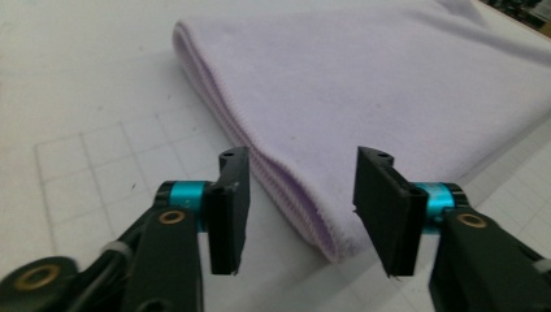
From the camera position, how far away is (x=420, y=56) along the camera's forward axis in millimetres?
264

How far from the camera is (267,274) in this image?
12.2 centimetres

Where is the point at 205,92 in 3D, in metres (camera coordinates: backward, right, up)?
(-0.180, -0.045, 0.040)

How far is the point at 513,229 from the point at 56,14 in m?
0.343

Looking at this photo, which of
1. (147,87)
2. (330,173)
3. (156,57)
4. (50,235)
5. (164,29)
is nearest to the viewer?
(50,235)

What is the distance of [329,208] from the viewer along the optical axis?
103 millimetres

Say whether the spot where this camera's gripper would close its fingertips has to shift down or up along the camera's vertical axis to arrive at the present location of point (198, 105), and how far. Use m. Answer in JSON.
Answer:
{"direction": "up", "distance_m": 0.039}

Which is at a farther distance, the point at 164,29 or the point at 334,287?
the point at 164,29

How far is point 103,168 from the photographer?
138 mm

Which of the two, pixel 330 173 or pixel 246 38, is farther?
pixel 246 38

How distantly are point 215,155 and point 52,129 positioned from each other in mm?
85

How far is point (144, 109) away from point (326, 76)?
0.132 meters

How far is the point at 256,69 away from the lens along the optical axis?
0.200 metres

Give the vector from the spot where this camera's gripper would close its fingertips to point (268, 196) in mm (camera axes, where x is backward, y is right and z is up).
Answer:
(-33, -13, -14)

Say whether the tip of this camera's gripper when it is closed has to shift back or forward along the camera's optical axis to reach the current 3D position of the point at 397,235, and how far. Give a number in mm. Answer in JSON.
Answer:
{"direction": "back", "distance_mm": 41}

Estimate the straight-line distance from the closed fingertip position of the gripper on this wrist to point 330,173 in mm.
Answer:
49

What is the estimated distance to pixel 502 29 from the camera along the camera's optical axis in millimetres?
389

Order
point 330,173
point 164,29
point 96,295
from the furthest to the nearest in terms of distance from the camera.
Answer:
point 164,29, point 330,173, point 96,295

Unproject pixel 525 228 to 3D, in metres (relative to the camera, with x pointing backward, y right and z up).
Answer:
(-0.167, 0.149, -0.043)

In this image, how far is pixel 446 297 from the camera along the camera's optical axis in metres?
0.067

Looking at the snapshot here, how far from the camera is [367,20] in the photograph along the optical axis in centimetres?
27.7

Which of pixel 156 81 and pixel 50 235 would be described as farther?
pixel 156 81

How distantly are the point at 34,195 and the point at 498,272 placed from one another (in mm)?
165

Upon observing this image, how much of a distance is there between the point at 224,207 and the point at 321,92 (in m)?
0.151

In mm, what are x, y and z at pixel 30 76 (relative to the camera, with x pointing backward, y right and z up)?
(-167, -146, 48)

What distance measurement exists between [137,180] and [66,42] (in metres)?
0.130

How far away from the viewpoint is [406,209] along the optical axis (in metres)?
0.071
